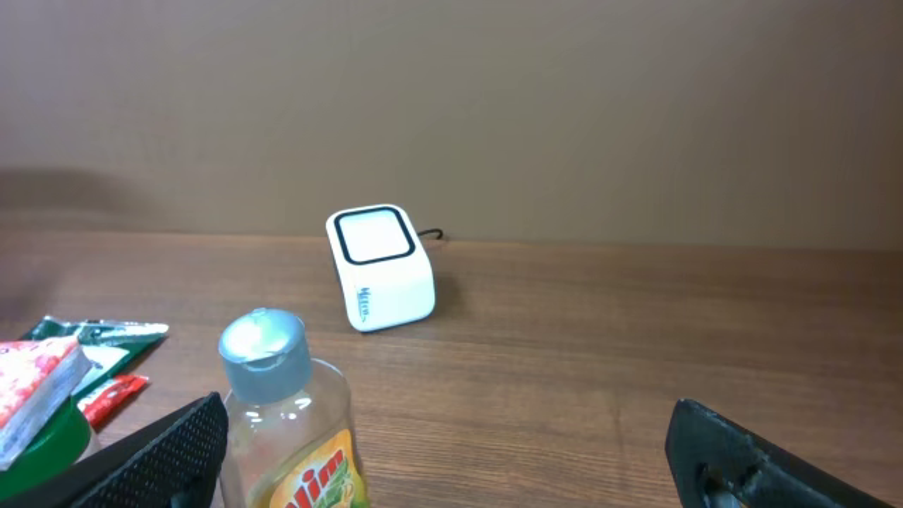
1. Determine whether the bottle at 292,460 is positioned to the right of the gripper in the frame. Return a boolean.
false
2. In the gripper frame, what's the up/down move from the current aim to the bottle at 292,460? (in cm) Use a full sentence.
In the wrist view, the vertical jog that puts the tool tip in line with the bottle at 292,460 is 7.9 centimetres down.
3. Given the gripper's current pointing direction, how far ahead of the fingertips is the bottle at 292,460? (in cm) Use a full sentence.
In the pointing direction, the distance still to close between the jaws and the bottle at 292,460 is 5.8 centimetres.
